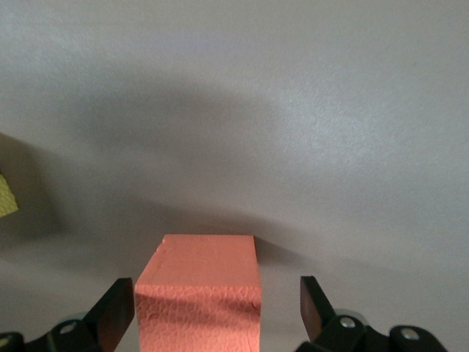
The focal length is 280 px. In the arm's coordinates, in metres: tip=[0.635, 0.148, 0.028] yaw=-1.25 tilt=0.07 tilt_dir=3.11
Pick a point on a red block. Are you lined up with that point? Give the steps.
Red block: pixel (201, 287)
Going straight down, the gripper lands at: (217, 280)
Offset right in the image ≈ -0.004 m
Offset up in the image ≈ 0.015 m (measured parallel to the ground, though from here the point appears below the landing spot)
Image right, in the arm's axes = (cos(yaw), sin(yaw)) = (cos(-1.25), sin(-1.25)) = (0.315, -0.949)
Image up, in the arm's axes = (-sin(yaw), cos(yaw)) = (0.949, 0.315)
Move = offset right · image right + offset up · image up = -0.004 · (0.315, -0.949) + 0.015 · (0.949, 0.315) = (0.013, 0.009) m
New position = tip + move = (0.635, 0.148) + (0.013, 0.009) = (0.648, 0.157) m
Distance to move = √(0.013² + 0.009²) = 0.016 m
Lined up (within 0.02 m)? 0.016 < 0.02, so yes
